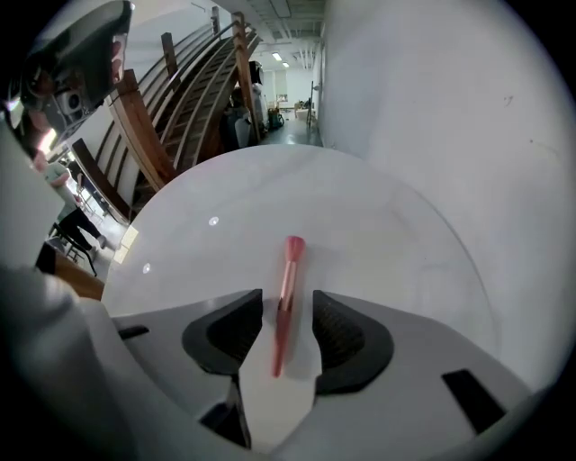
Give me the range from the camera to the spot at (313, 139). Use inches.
94.4

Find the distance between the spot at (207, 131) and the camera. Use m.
1.228

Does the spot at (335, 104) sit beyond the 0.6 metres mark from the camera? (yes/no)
Yes.

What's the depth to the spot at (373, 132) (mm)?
419

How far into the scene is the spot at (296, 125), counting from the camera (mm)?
3050

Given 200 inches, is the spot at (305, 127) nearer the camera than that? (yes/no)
Yes.

